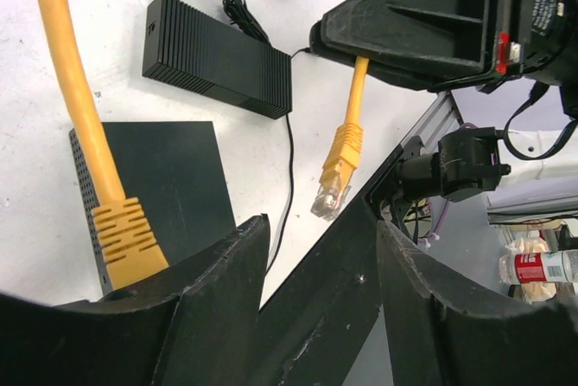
Swinging the camera left or right: which one points it more at the yellow plug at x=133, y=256? -> Left.
With the camera turning rightward, would whatever is at the centre of the current view leave the shot earlier or later than the yellow plug? -> Later.
If the image were rotated 180 degrees, which side would the ribbed black box at x=202, y=57 be on, right or left? -> Right.
Would the ribbed black box at x=202, y=57 be left of centre in a horizontally flipped copy of this image? -> No.
